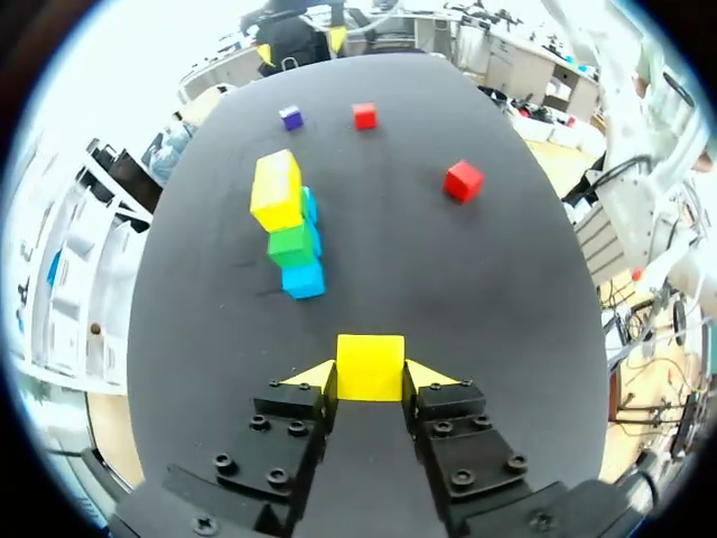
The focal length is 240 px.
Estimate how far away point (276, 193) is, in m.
0.16
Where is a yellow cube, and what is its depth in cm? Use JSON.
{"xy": [370, 359], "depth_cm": 11.2}
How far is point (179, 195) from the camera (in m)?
0.31
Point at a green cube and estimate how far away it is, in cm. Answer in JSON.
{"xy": [289, 249], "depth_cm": 17.3}
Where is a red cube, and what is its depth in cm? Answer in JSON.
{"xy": [464, 179], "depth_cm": 22.1}
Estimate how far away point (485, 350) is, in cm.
18.9
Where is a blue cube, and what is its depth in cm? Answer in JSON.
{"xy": [303, 283], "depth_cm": 19.7}
